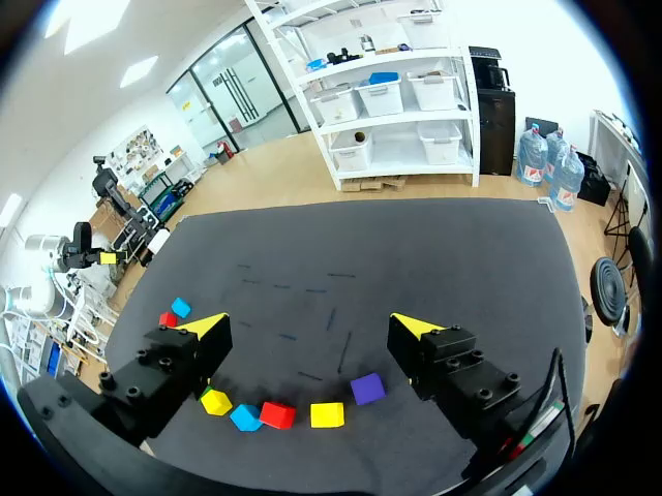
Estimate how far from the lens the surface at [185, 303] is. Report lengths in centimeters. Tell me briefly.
Depth: 41.1 cm.
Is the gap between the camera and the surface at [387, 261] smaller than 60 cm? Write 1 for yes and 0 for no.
1
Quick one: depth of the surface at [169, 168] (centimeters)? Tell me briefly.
It's roughly 368.7 cm from the lens.
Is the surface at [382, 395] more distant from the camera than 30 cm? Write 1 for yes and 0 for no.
0
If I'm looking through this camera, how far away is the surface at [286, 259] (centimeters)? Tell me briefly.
Depth: 41.1 cm.
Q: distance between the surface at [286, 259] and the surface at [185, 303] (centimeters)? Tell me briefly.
approx 25.6 cm
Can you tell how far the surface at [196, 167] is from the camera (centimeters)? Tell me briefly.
The depth is 402.2 cm.
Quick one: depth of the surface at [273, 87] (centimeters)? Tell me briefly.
Roughly 278.9 cm.
